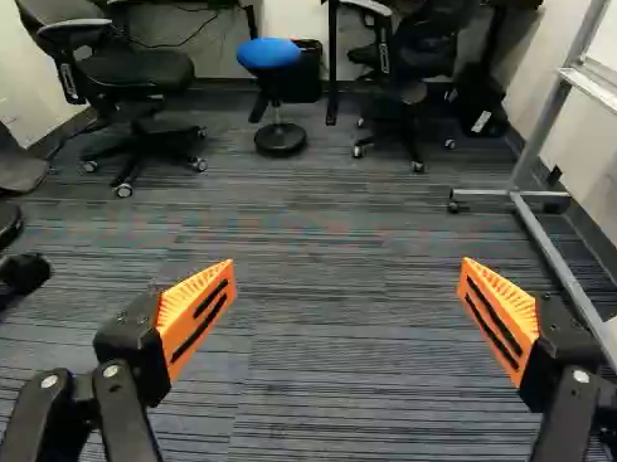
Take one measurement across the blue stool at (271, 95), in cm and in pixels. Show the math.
Actual size ≈ 63.0 cm
Opposite edges: (267, 37), (276, 155)
Size in the image = √((276 − 267)² + (155 − 37)²) = 118 px
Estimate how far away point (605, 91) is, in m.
0.870
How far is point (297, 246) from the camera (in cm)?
131.1
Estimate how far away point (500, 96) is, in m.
2.018
